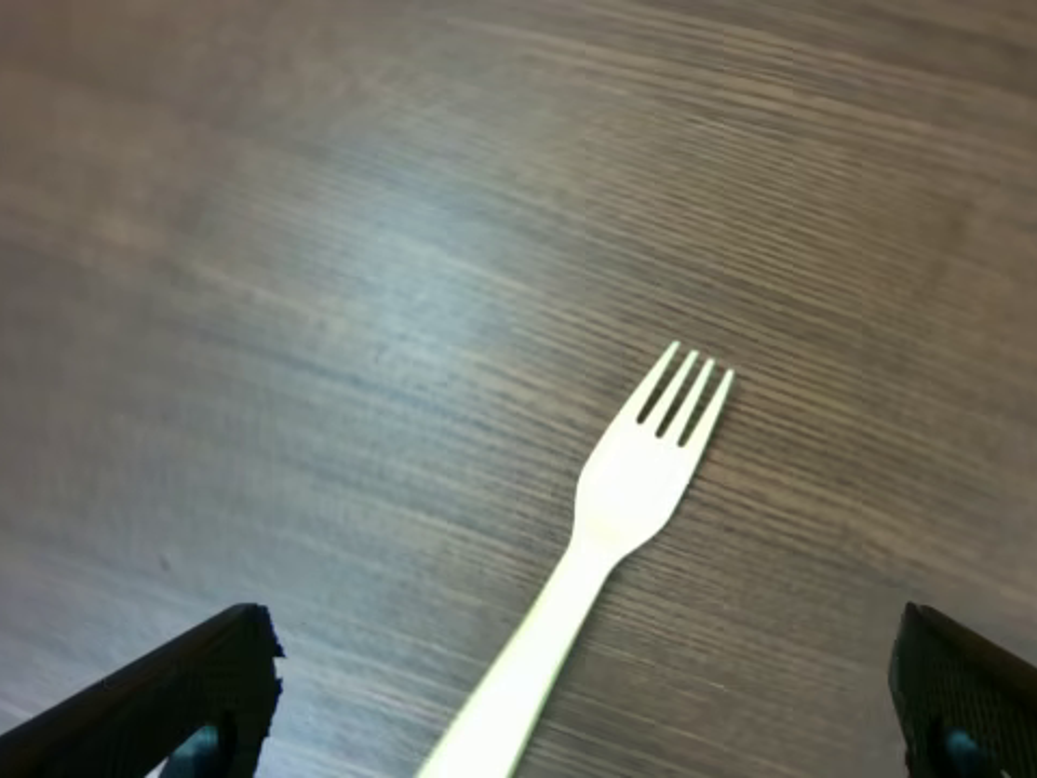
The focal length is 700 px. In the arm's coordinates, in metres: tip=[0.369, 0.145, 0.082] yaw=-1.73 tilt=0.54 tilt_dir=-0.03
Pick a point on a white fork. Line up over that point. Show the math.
White fork: at (640, 465)
Where the gripper would land: (609, 546)
Gap right in the image ≈ 0.008 m
Gap up in the image ≈ 0.021 m
Image right, in the arm's axes = (cos(yaw), sin(yaw)) = (cos(-1.73), sin(-1.73)) = (-0.159, -0.987)
Image up, in the arm's axes = (-sin(yaw), cos(yaw)) = (0.987, -0.159)
Move = gap right × image right + gap up × image up = 0.008 × (-0.159, -0.987) + 0.021 × (0.987, -0.159) = (0.019, -0.011) m
Goal = tip + move = (0.369, 0.145) + (0.019, -0.011) = (0.388, 0.134) m
Length of the move = √(0.019² + (-0.011)²) = 0.022 m
Lined up before the move (within 0.02 m)? 0.022 ≥ 0.02, so no
